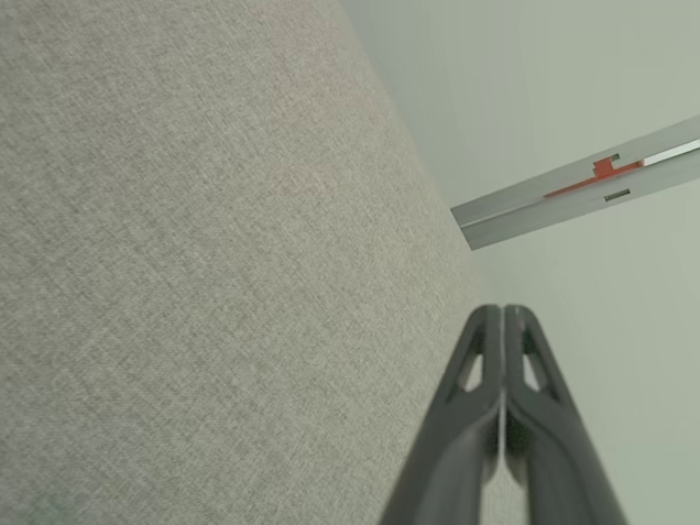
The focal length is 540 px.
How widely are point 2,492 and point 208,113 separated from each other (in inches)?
6.15

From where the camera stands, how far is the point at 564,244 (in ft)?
2.446

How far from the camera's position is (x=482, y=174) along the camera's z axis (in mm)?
741

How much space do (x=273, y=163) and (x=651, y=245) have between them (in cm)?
62.6

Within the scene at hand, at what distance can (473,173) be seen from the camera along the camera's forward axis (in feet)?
2.448

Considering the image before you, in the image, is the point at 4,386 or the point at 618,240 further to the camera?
the point at 618,240

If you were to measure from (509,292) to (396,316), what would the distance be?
541 millimetres

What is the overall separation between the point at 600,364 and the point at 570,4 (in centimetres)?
54.4

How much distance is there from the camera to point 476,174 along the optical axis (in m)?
0.745

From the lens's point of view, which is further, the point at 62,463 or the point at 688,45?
the point at 688,45

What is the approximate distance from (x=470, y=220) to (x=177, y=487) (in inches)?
25.77

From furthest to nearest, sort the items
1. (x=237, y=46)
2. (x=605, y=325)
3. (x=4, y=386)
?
(x=605, y=325) > (x=237, y=46) > (x=4, y=386)

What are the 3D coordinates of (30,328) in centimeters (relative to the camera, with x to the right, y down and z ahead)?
(-8.6, 1.9, 16.8)

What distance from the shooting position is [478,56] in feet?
2.199

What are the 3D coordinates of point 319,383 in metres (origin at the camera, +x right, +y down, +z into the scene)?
(-0.013, 0.054, 0.246)

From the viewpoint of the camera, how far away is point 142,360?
0.189 m

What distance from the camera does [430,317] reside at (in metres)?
0.350

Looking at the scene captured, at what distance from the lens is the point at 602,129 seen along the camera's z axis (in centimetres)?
65.1

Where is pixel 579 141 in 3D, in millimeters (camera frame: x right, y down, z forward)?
(298, -162, 669)

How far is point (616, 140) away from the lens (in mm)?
651

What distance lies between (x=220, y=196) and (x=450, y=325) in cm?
19.2

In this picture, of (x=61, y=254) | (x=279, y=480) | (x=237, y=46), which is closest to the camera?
(x=61, y=254)
